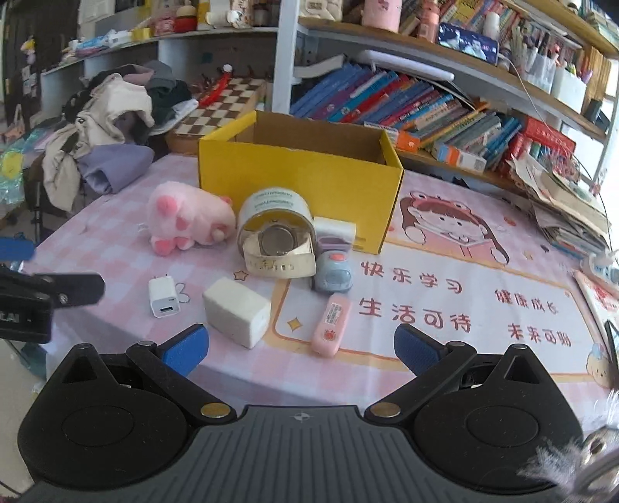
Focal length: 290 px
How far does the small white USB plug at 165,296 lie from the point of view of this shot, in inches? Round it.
10
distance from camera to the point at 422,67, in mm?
493
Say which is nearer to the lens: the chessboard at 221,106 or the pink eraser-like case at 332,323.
pink eraser-like case
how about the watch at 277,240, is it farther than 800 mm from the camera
Nope.
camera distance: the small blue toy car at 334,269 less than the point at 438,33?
Yep.
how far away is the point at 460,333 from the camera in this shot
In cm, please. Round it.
27
